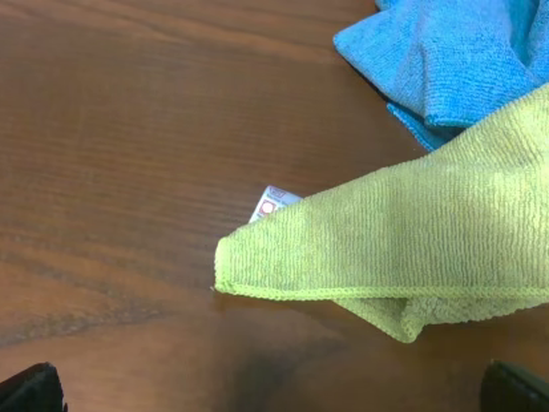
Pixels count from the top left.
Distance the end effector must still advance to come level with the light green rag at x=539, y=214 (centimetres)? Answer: Close to 9 centimetres.
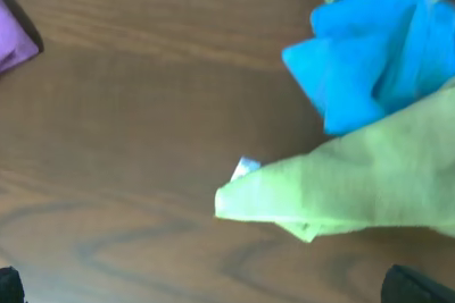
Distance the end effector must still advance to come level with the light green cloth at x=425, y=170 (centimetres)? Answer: Close to 21 centimetres.
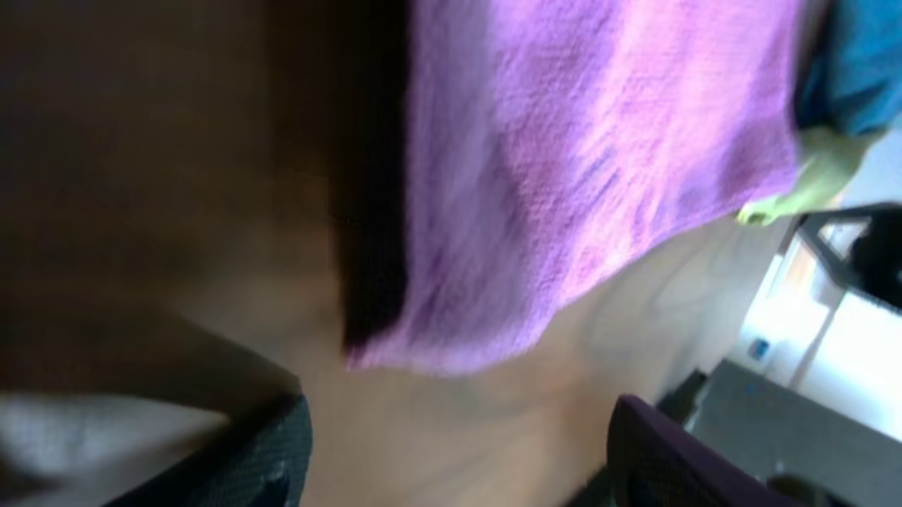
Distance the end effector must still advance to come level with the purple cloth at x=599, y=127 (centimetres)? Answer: Close to 6 centimetres.
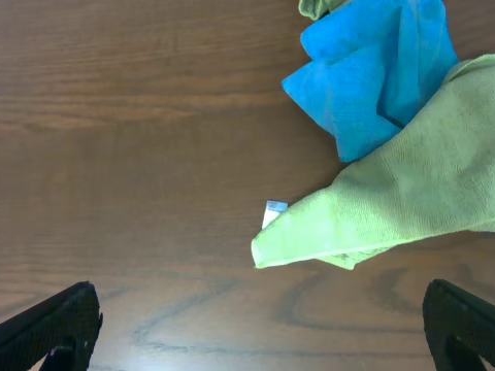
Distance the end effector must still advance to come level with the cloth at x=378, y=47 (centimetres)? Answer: Close to 27 centimetres.
